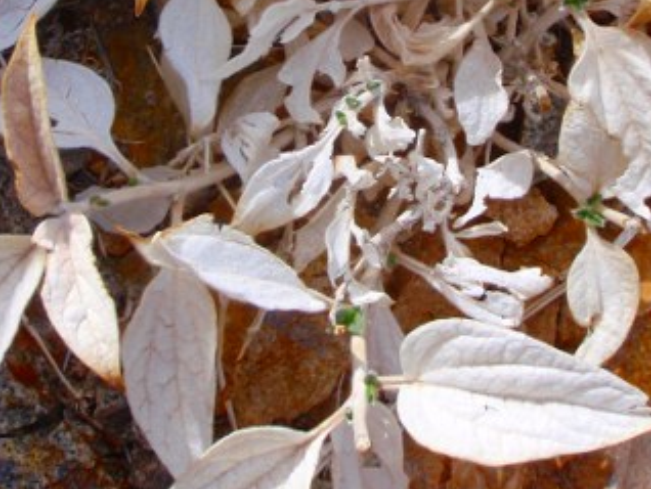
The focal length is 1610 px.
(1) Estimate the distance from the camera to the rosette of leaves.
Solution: Its depth is about 35.7 centimetres.
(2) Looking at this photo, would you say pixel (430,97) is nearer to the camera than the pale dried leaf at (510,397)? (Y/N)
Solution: N
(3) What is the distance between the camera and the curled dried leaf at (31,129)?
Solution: 31.1 centimetres, roughly.
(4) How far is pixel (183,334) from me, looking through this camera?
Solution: Roughly 33.8 centimetres from the viewpoint.
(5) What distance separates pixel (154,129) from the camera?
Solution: Around 38.6 centimetres.
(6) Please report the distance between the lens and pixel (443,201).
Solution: Approximately 36.1 centimetres.
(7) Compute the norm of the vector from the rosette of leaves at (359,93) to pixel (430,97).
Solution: Looks like 3.1 centimetres.
